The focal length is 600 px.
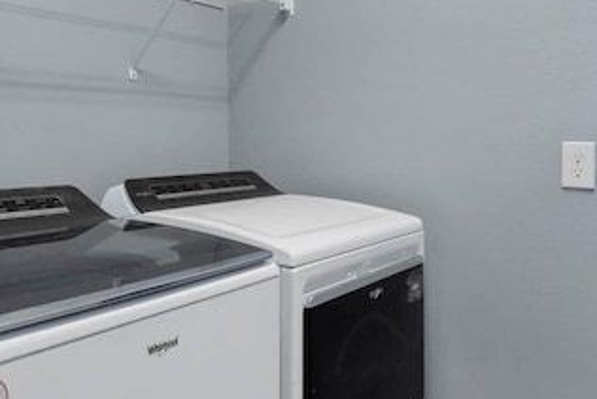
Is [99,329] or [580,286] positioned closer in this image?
[99,329]

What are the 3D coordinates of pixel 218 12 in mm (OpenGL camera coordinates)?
(-313, 728, -2251)

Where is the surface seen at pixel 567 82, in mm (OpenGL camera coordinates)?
(718, 320, -1662)

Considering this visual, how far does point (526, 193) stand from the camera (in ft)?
5.76

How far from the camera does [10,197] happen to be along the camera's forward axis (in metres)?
1.32

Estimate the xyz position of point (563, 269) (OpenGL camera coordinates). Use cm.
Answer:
(71, -18, -172)

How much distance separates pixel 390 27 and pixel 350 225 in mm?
741

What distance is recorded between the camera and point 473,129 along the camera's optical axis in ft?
5.95

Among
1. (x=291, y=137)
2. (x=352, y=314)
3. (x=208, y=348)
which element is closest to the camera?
(x=208, y=348)

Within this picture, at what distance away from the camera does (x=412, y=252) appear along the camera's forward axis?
1764 millimetres

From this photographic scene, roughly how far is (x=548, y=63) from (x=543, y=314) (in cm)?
69

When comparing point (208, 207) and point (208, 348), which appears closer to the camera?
point (208, 348)

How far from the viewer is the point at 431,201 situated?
1.91m

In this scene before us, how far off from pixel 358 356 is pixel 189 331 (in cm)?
59

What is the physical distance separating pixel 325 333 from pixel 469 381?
2.38 ft

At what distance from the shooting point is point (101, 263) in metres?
1.06

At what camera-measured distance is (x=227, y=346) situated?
1.14m

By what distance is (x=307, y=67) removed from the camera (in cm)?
211

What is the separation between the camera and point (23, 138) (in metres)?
1.64

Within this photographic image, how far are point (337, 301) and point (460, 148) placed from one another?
0.70 m

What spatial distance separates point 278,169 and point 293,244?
36.8 inches

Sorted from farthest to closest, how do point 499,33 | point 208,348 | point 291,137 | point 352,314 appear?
1. point 291,137
2. point 499,33
3. point 352,314
4. point 208,348

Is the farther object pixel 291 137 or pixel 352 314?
pixel 291 137
